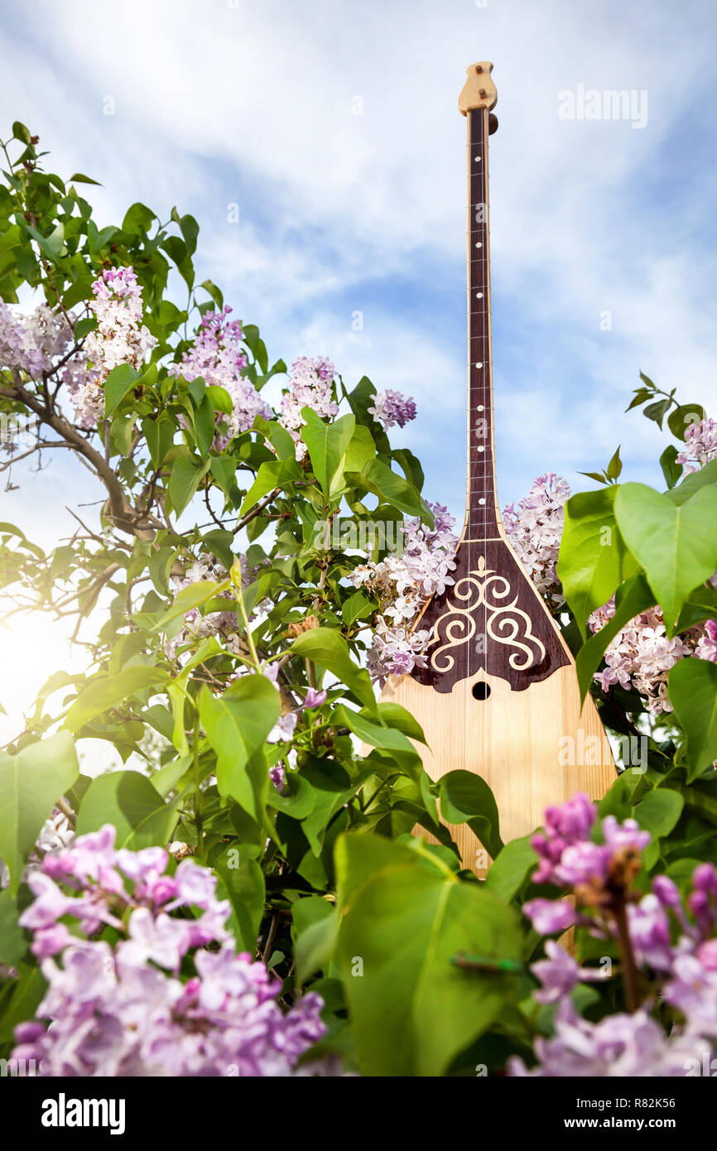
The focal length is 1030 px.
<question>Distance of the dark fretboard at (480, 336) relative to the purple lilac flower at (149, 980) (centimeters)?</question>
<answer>The distance is about 81.1 cm.</answer>
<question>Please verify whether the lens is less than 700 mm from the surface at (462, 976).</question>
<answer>yes</answer>
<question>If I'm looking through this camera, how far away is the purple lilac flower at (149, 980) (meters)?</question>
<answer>0.421 m, roughly.</answer>
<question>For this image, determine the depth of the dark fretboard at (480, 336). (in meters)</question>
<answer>The depth is 1.084 m.</answer>
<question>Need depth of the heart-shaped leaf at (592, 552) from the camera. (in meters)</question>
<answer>It's 0.674 m away.</answer>
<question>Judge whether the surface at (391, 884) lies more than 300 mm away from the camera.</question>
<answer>yes</answer>
